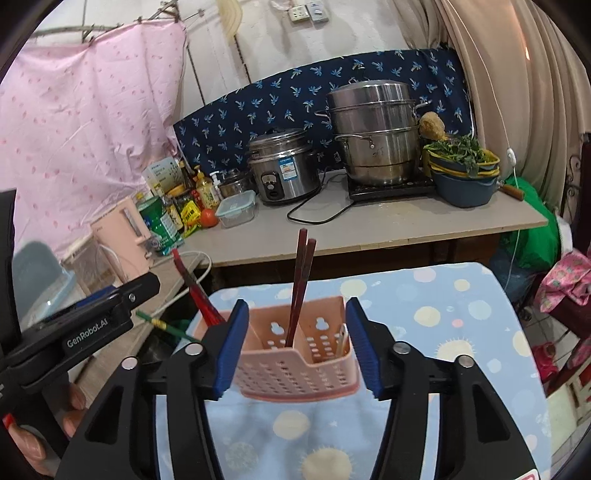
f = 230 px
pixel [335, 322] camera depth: 10.5 inches.
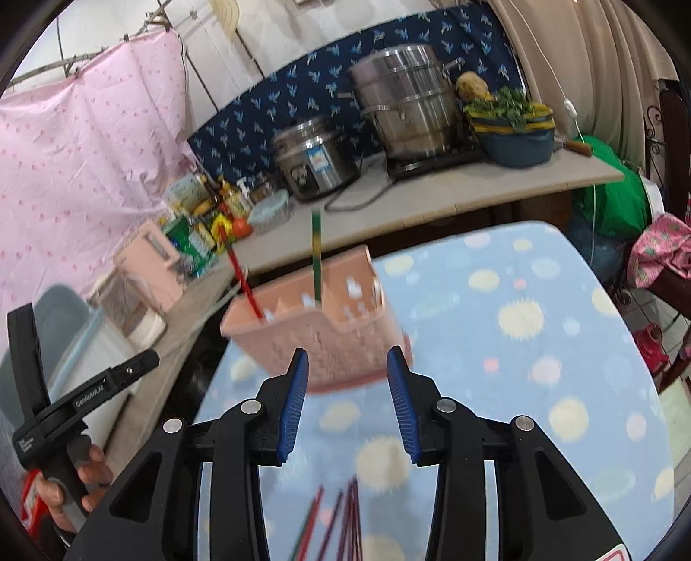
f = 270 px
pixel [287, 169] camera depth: 31.2 inches.
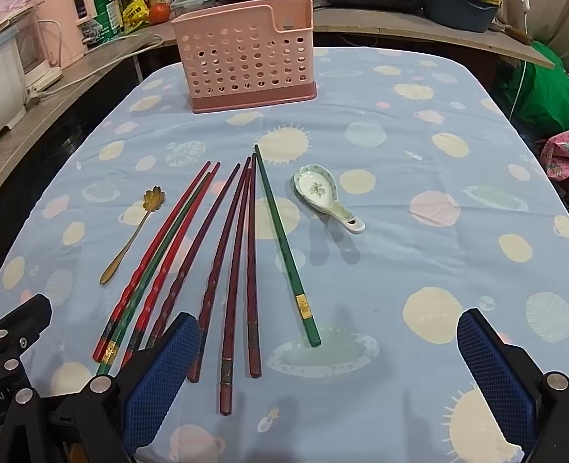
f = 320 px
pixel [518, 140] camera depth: 13.3 inches.
